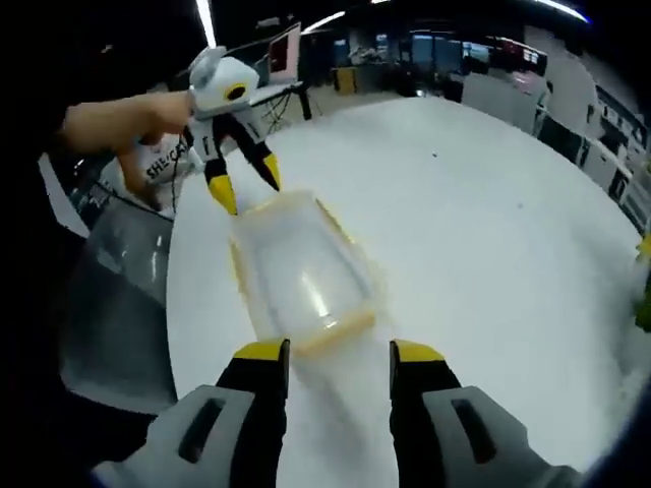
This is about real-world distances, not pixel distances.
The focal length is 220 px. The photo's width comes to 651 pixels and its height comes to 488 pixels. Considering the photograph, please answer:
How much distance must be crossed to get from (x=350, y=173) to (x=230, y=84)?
27.6cm

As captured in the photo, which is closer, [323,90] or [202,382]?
[202,382]

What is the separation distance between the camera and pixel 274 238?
316mm

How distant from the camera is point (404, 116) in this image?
602 mm

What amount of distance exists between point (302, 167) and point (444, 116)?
0.56 meters

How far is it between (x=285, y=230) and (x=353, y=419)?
268mm

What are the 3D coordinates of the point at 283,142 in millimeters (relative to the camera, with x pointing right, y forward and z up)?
(-150, 578, 311)

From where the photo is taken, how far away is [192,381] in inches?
7.37

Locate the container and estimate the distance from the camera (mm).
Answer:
(300,269), 271 mm

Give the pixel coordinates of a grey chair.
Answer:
(112, 305)

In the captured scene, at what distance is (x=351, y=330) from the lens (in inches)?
8.26

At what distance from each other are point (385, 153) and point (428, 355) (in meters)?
0.44

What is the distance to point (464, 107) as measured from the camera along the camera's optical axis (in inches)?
27.18

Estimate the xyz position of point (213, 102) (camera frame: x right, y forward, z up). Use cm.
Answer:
(-13.3, 17.0, 16.0)

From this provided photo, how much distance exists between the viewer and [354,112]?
2.267ft

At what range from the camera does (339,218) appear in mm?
319

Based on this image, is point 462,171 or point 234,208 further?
point 462,171

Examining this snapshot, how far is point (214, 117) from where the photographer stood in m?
0.20

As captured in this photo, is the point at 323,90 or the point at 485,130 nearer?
the point at 485,130
